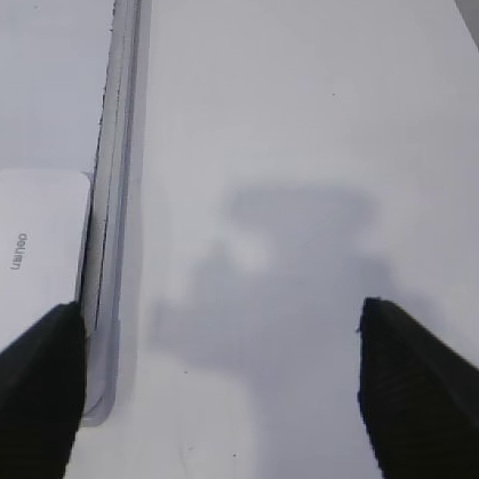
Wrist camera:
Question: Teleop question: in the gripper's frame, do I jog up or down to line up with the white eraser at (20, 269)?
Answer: down

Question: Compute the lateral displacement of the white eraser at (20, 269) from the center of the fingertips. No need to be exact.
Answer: left 10cm

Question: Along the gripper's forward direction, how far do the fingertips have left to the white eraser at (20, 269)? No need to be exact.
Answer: 16cm

